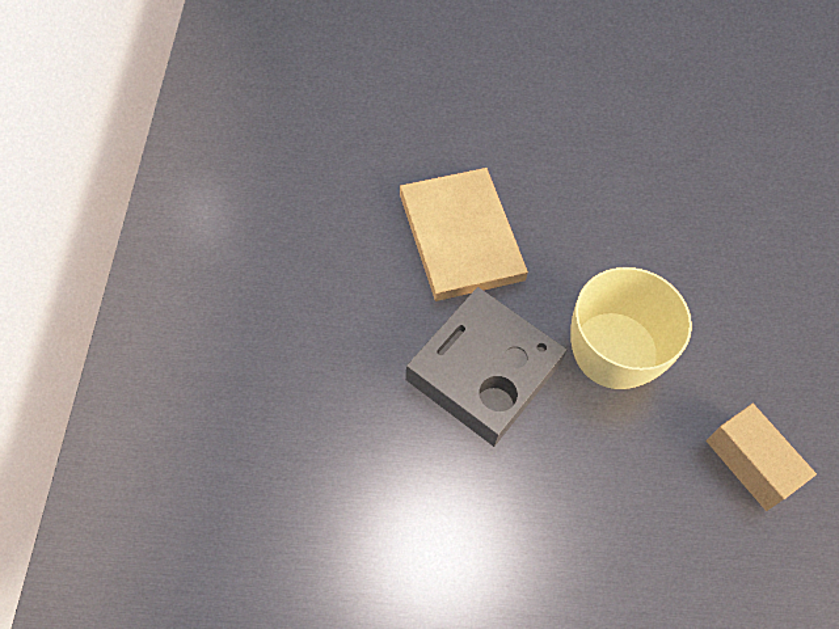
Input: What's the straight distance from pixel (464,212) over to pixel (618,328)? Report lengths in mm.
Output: 224
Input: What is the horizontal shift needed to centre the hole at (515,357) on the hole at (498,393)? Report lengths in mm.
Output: 47
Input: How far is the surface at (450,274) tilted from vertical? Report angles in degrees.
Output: 90
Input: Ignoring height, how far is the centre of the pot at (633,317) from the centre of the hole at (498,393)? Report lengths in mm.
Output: 156
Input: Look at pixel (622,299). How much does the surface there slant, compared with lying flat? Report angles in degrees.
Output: 77
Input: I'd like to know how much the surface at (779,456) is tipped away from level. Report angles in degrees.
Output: 0
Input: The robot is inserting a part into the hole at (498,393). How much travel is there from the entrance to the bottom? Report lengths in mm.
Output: 33
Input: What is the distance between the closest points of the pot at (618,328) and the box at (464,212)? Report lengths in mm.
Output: 75
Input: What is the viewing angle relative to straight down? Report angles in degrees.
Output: 28
